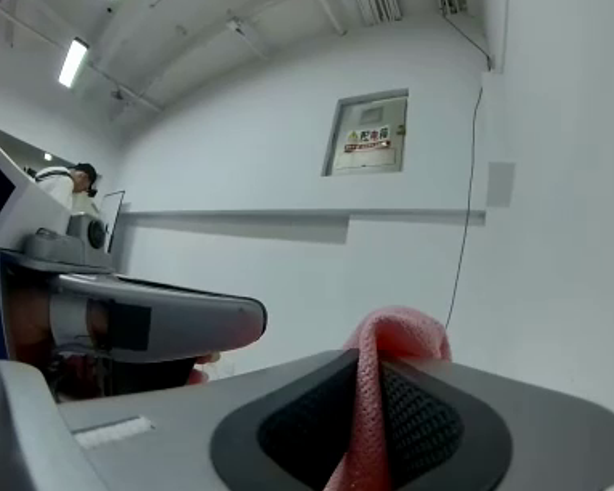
the point at (207, 114) z-depth	7.4 feet
the point at (268, 69) z-depth	6.2 feet
the point at (307, 273) z-depth	4.6 feet
the point at (549, 151) z-depth	1.2 feet
the point at (327, 255) z-depth	4.4 feet
the point at (263, 113) z-depth	5.7 feet
estimated 3D distance, the point at (263, 113) to the point at (337, 45)	2.5 feet
Euclidean distance the point at (549, 151) to the point at (327, 255)	3.7 feet
